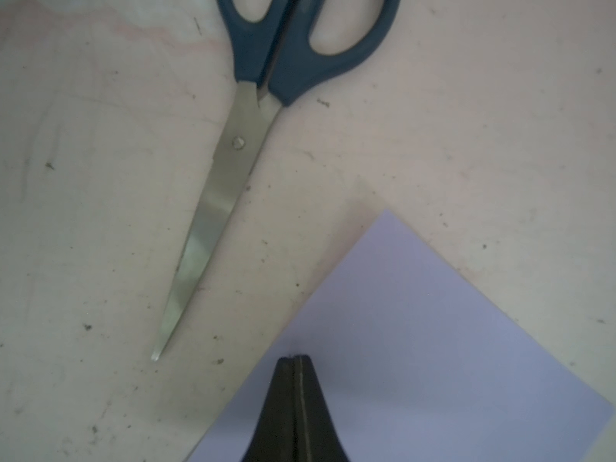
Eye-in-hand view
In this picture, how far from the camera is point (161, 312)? 8.8 cm
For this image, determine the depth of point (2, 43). 8.3 cm
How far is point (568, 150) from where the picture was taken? 9.7 cm
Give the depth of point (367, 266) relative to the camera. 9.3 cm
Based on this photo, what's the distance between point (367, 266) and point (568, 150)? 8.1 cm
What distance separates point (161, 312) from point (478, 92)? 13.3 cm
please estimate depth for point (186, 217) 8.8 cm
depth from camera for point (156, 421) 8.9 cm
